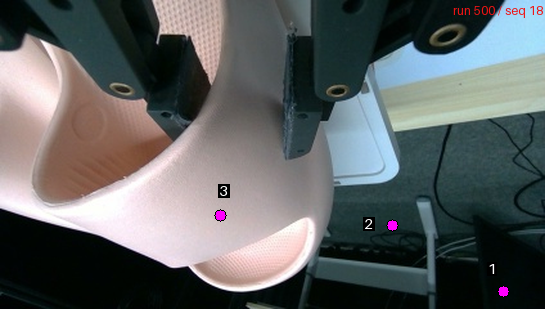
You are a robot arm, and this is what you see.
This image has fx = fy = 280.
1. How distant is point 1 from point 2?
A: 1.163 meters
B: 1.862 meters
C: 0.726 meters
C
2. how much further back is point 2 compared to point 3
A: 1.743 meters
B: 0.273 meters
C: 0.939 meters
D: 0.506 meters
A
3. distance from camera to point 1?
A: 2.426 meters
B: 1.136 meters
B
